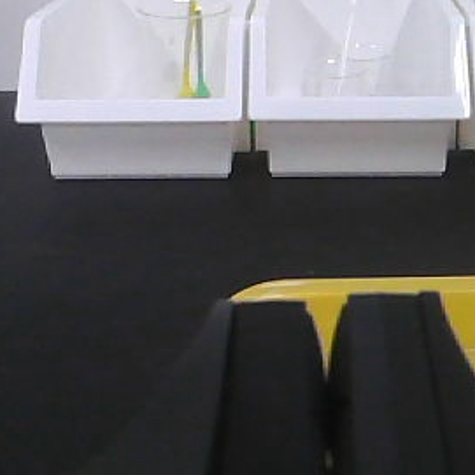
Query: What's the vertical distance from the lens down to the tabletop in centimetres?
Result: Around 26.5 cm
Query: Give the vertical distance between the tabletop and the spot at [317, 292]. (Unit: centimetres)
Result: Around 3.5 cm
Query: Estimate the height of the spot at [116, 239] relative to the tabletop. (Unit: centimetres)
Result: Around 0.0 cm
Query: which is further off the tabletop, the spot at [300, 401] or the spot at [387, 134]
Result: The spot at [300, 401]
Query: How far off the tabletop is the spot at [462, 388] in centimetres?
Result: Around 20.6 cm
